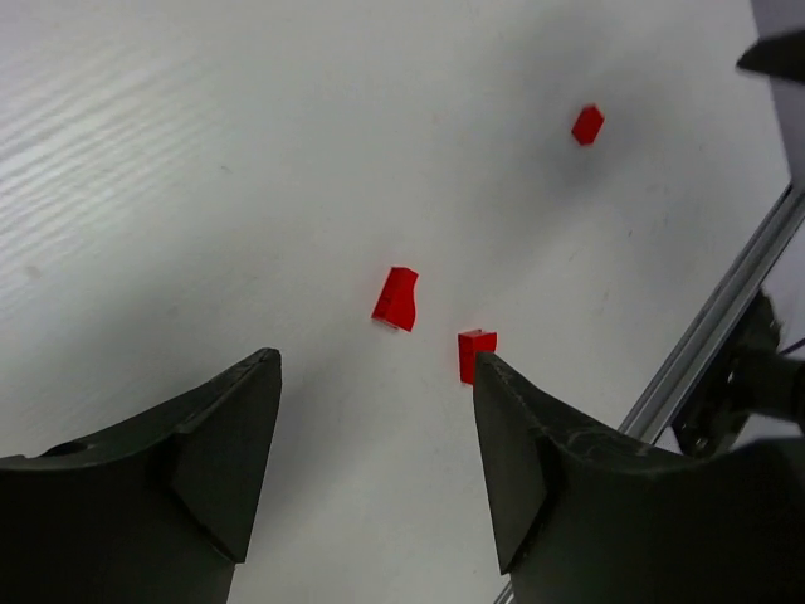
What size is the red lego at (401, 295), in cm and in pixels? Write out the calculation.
Actual size ~ 3.3 cm
Edge pixels: (390, 325), (412, 270)
Apparent size = sqrt((412 - 390)**2 + (325 - 270)**2) = 59 px
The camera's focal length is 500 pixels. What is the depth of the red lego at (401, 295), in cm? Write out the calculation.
Distance from the camera = focal length * actual size / apparent size = 500 * 3.3 / 59 = 28.0 cm
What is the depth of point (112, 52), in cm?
20.5
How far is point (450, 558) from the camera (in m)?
0.331
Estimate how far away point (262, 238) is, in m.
0.244
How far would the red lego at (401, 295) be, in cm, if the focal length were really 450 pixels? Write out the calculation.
Distance from the camera = focal length * actual size / apparent size = 450 * 3.3 / 59 = 25.2 cm
